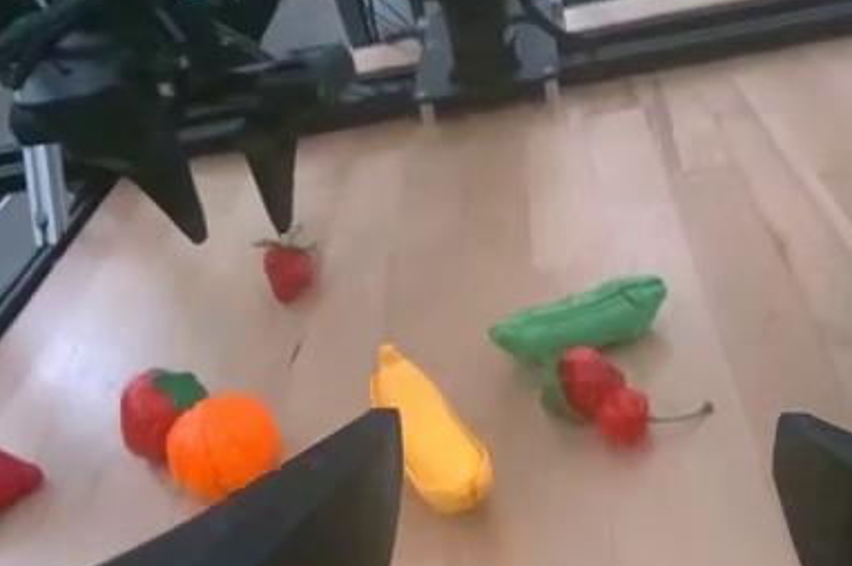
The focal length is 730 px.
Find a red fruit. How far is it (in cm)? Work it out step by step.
Location: (161, 393)
Endpoints: (129, 448), (177, 373)
Size in the image = sqrt((177 - 129)^2 + (448 - 373)^2) = 89 px
Actual size ≈ 4.6 cm
Distance = focal length * actual size / size in the image = 730 * 4.6 / 89 = 37.7 cm
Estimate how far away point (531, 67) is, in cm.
62.3
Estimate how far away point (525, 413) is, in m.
0.368
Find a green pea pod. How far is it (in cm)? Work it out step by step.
Location: (603, 317)
Endpoints: (504, 349), (665, 296)
Size in the image = sqrt((665 - 504)^2 + (349 - 296)^2) = 169 px
Actual size ≈ 8.9 cm
Distance = focal length * actual size / size in the image = 730 * 8.9 / 169 = 38.4 cm
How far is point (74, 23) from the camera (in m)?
0.336
